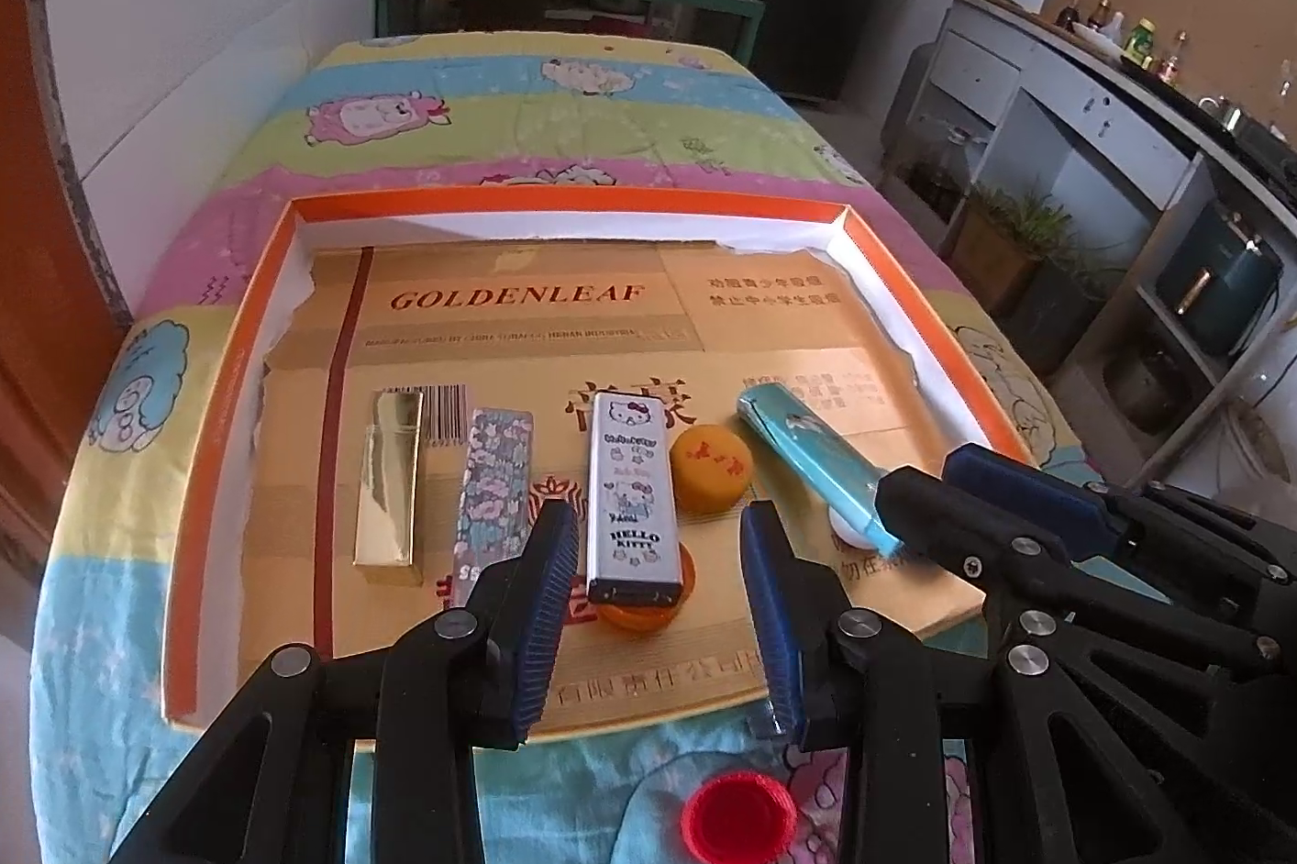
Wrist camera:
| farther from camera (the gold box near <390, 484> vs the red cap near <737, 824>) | The gold box. |
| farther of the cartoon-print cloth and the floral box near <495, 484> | The cartoon-print cloth. |
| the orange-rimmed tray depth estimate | 17 cm. |
